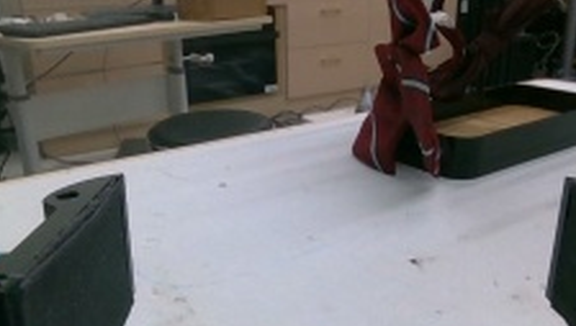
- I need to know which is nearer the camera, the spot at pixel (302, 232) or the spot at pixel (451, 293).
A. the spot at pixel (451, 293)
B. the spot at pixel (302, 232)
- A
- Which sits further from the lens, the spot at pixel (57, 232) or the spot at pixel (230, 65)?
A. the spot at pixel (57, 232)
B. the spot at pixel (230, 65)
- B
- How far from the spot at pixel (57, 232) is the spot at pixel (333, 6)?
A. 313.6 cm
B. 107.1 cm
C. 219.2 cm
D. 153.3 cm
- A
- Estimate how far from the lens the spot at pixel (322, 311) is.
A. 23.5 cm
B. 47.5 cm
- A
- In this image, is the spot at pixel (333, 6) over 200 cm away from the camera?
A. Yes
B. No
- A
